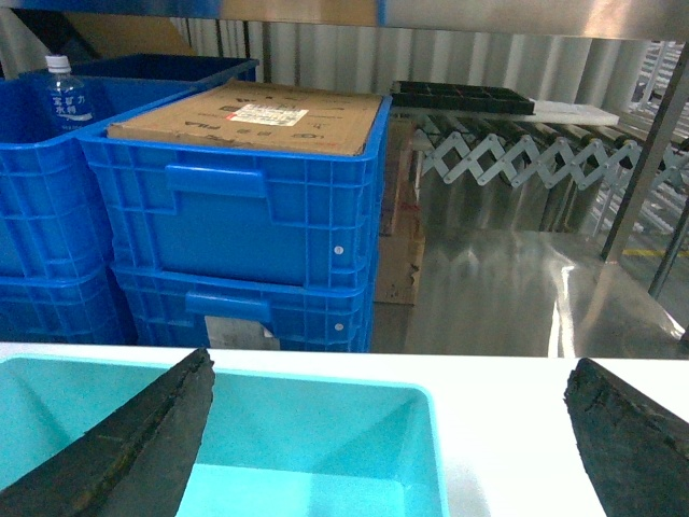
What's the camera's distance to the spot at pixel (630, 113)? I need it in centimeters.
around 173 centimeters

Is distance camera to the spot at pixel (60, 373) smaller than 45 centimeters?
yes

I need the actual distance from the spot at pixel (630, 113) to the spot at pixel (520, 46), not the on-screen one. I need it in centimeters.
around 52 centimeters

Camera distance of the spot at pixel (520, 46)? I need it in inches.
around 69 inches

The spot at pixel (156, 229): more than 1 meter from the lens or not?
no

